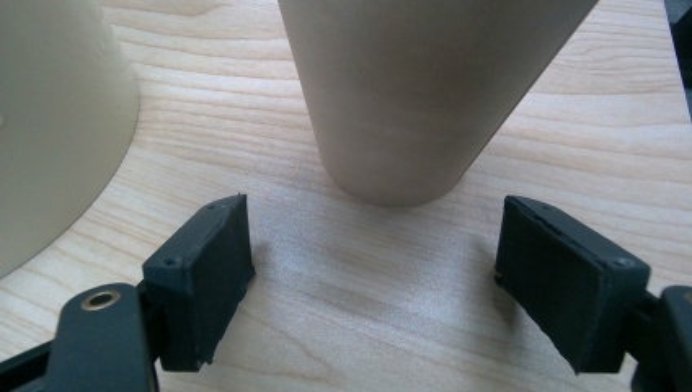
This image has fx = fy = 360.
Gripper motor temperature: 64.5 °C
distance from the spot at (681, 209) to the spot at (119, 53) (millimeters)? Tell me briefly.
My estimate is 197 millimetres.
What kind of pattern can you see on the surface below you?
The surface has a pale wood-grain pattern of thin, wavy lines.
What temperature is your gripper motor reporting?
64.5 °C
Is it the spot at (668, 46) or the cup seen at (425, 98) that's closer to the camera? Tell me briefly.
Looks like the cup seen at (425, 98).
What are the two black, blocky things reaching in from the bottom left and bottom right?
My gripper's fingers
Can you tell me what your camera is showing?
My two open gripper fingers are over a light wood-look surface, with a smooth grey-brown tapered object just beyond them and a paler rounded one at the left.
